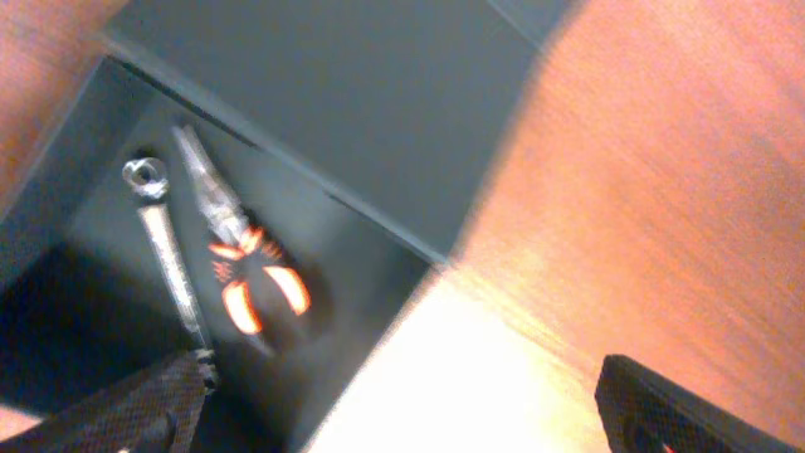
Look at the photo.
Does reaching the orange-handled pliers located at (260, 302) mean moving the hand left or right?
Left

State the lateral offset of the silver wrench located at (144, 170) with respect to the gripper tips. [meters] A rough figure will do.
0.16 m left

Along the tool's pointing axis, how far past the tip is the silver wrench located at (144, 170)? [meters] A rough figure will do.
0.18 m

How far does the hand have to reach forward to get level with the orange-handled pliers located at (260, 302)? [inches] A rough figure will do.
7 in

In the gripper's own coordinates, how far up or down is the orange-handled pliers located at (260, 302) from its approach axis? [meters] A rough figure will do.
0.10 m down

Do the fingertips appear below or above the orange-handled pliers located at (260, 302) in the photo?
Below

